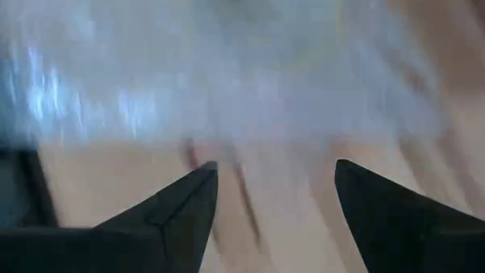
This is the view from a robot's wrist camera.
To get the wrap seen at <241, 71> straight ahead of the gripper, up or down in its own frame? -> up
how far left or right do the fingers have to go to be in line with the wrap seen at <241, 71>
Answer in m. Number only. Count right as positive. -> -0.026
